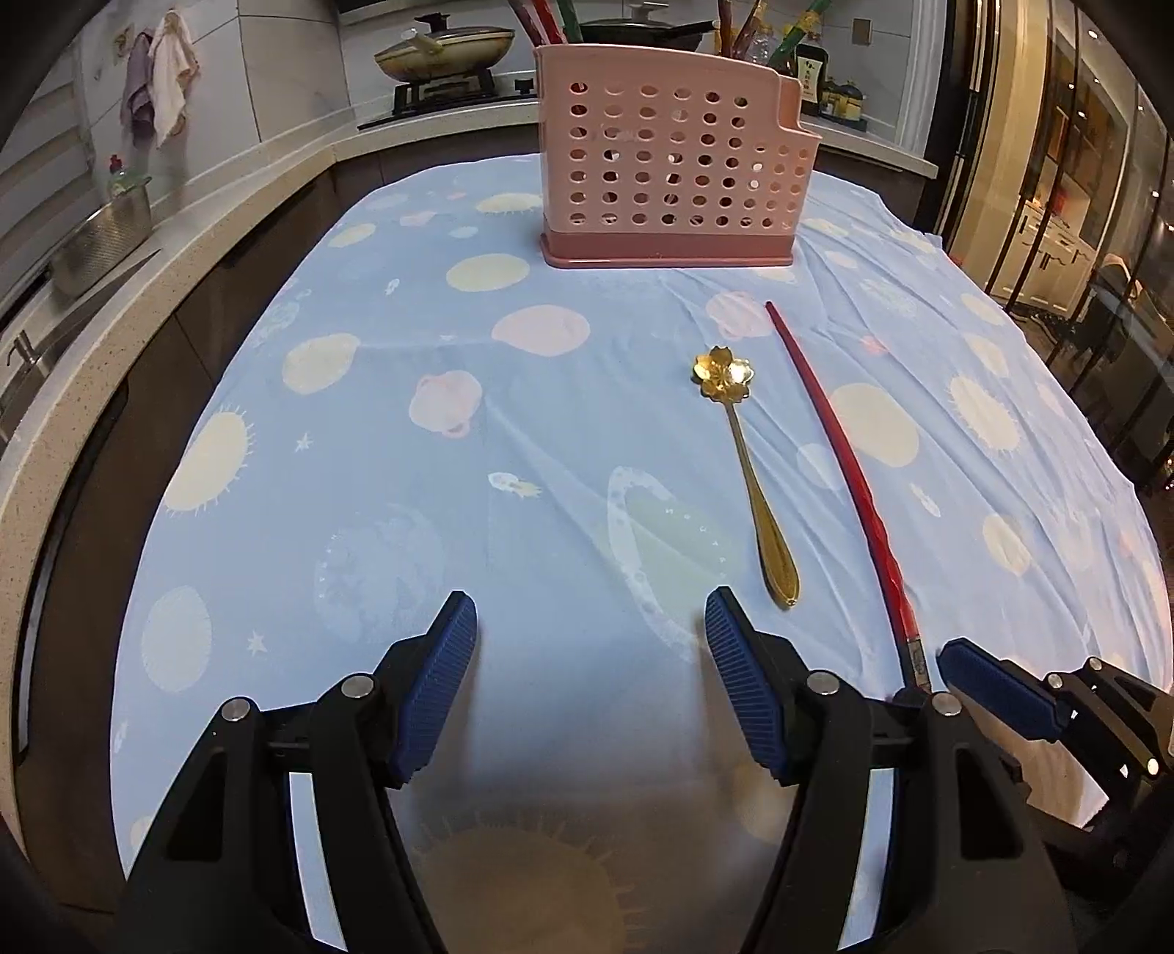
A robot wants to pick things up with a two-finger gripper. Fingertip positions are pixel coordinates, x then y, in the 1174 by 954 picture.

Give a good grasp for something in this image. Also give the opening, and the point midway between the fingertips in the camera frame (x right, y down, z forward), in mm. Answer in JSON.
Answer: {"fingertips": [[672, 361], [772, 391]], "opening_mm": 48, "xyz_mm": [61, -46, 195]}

